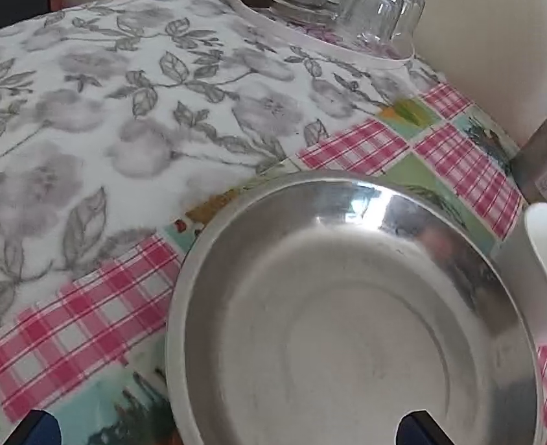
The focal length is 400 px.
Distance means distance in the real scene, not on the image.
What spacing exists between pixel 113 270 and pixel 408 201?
19.0 cm

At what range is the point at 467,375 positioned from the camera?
22.6cm

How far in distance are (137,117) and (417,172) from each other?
23.8 centimetres

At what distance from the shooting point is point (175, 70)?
0.334 metres

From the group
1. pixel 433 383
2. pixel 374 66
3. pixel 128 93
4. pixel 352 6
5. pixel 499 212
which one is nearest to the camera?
pixel 433 383

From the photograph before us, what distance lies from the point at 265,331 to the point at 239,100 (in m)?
0.205

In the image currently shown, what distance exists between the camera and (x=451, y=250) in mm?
260

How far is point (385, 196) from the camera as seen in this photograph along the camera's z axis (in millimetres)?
257

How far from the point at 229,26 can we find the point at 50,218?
0.325 meters

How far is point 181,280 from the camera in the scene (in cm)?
17.1

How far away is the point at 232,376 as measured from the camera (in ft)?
0.596

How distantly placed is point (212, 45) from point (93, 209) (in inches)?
9.71

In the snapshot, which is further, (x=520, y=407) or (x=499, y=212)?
(x=499, y=212)

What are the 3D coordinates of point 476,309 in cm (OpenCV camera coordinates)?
(14.4, 5.3, 24.9)

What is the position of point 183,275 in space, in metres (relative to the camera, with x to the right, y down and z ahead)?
(-0.040, 0.023, 0.172)

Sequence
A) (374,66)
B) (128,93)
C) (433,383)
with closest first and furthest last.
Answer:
1. (433,383)
2. (128,93)
3. (374,66)

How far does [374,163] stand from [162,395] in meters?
0.249

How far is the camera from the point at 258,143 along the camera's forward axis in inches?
11.70

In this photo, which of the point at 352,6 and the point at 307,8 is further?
the point at 307,8

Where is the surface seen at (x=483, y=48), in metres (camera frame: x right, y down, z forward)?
(0.319, -0.276, 0.505)

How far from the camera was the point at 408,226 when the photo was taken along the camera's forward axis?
0.264 meters

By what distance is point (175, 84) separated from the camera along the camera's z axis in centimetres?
32.0
